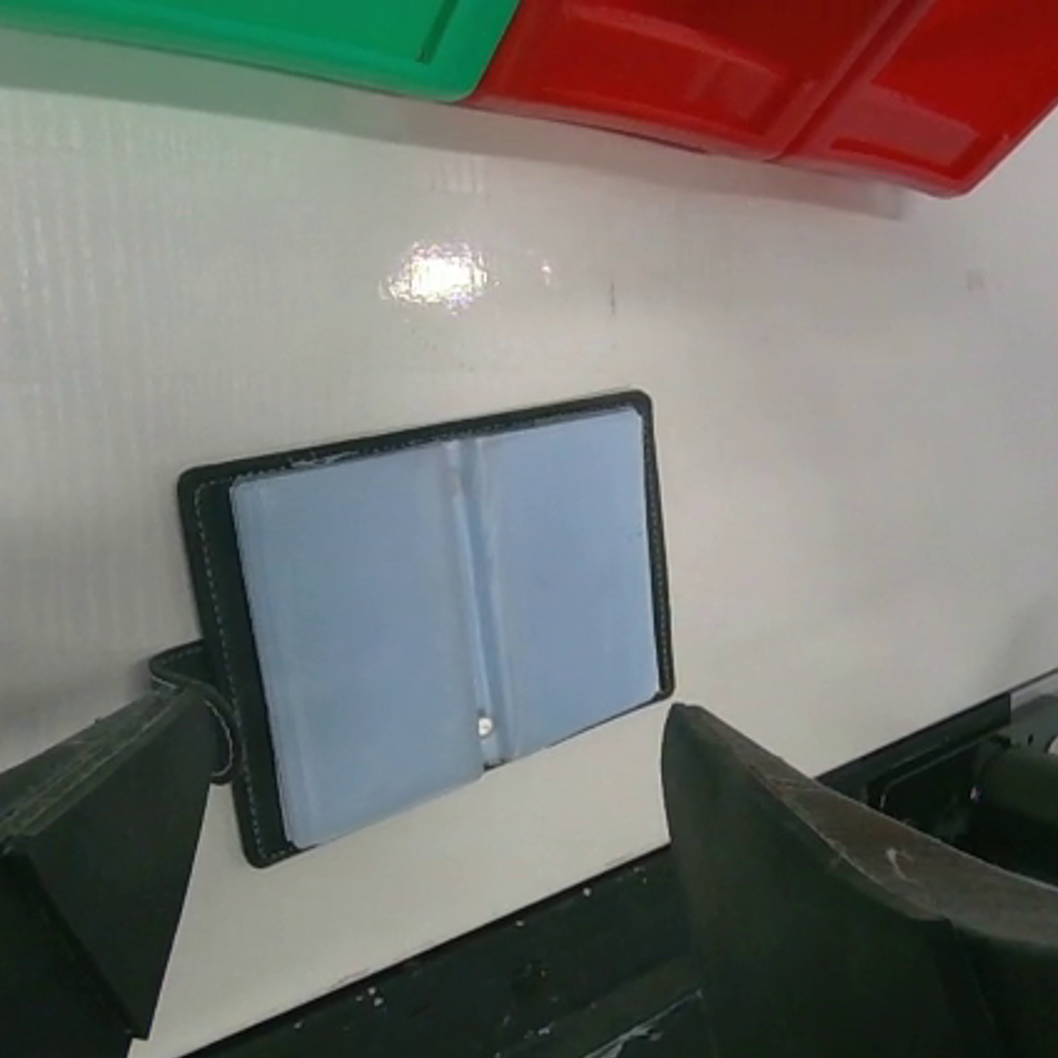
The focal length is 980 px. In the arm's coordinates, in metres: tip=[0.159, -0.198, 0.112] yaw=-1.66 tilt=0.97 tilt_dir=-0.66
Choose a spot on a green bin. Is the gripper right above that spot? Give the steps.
Green bin: at (420, 48)
Spot straight below the gripper: (177, 631)
Error right in the image ≈ 0.043 m
Error up in the image ≈ 0.129 m
Image right, in the arm's axes = (cos(yaw), sin(yaw)) = (cos(-1.66), sin(-1.66)) = (-0.089, -0.996)
Image up, in the arm's axes = (-sin(yaw), cos(yaw)) = (0.996, -0.089)
Move = error right · image right + error up · image up = 0.043 · (-0.089, -0.996) + 0.129 · (0.996, -0.089) = (0.125, -0.054) m
New position = tip + move = (0.159, -0.198) + (0.125, -0.054) = (0.284, -0.252) m
Length of the move = √(0.125² + (-0.054)²) = 0.136 m
Lined up (within 0.02 m)? 0.136 ≥ 0.02, so no
